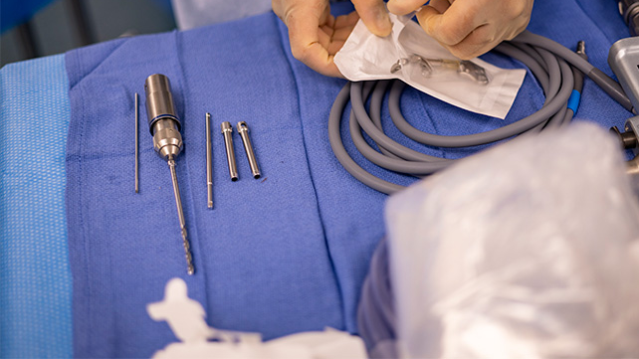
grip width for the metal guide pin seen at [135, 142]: 0.003 m
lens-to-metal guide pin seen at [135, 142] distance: 0.954 m
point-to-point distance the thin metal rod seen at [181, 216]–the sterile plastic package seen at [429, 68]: 0.308 m
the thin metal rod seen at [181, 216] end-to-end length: 0.108 m
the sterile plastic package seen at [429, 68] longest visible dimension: 0.190 m
